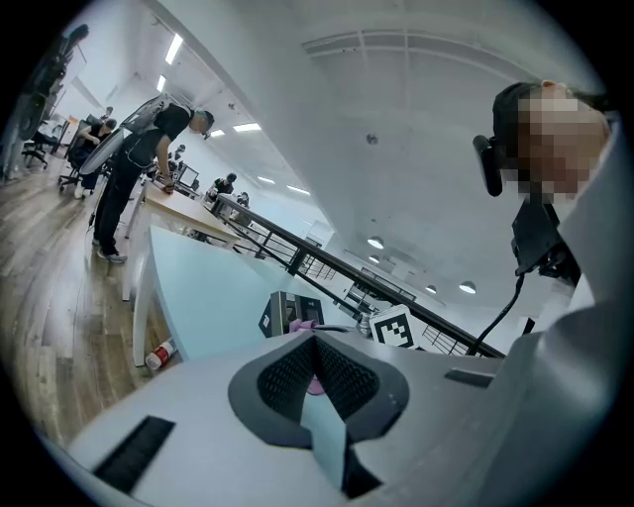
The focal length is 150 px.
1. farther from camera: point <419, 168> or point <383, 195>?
point <383, 195>
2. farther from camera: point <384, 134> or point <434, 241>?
point <434, 241>
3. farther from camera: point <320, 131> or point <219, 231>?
point <320, 131>
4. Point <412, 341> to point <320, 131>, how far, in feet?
10.7 feet
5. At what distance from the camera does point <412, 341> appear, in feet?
0.6 feet
